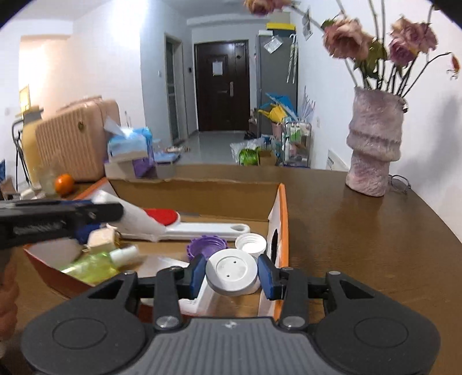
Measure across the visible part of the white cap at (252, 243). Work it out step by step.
Real size ≈ 4.1 cm
Opposite edges: (238, 236), (265, 250)
Size in pixels = √((265 − 238)² + (250 − 236)²) = 30 px
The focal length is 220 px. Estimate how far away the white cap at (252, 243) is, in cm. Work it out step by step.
Distance = focal length × real size ÷ size in pixels = 220 × 4.1 ÷ 30 = 30.1 cm
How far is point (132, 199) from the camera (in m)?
0.370
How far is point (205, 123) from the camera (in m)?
4.485
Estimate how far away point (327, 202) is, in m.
0.399
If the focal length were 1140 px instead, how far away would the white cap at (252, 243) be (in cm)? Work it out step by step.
Distance = focal length × real size ÷ size in pixels = 1140 × 4.1 ÷ 30 = 155.8 cm
